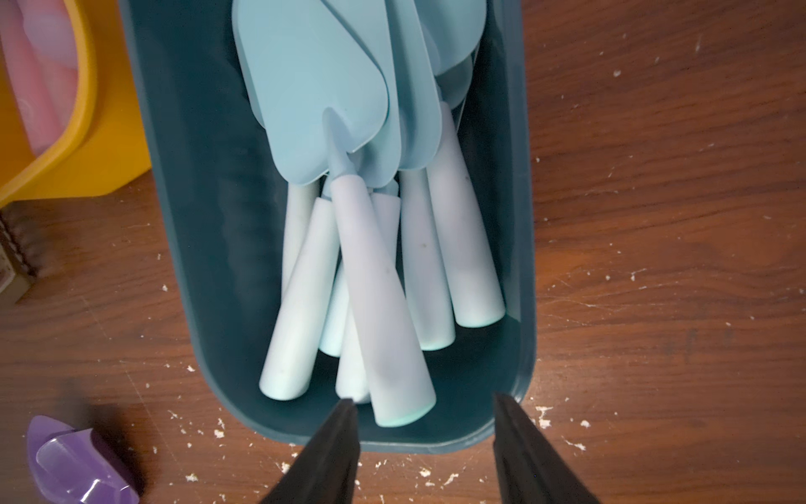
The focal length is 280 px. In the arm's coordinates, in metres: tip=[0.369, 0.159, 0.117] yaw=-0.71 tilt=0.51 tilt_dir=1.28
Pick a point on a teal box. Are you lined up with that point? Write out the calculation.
Teal box: at (197, 218)
Going straight down, the gripper lands at: (441, 354)
Gap right in the image ≈ -0.120 m
Gap up in the image ≈ 0.066 m
Image right, in the arm's axes = (cos(yaw), sin(yaw)) = (cos(-0.71), sin(-0.71)) = (0.758, -0.652)
Image up, in the arm's axes = (-sin(yaw), cos(yaw)) = (0.652, 0.758)
Move = gap right × image right + gap up × image up = -0.120 × (0.758, -0.652) + 0.066 × (0.652, 0.758) = (-0.048, 0.128) m
New position = tip + move = (0.369, 0.159) + (-0.048, 0.128) = (0.321, 0.287) m
Length of the move = √((-0.048)² + 0.128²) = 0.137 m
Lined up (within 0.02 m)? 0.137 ≥ 0.02, so no
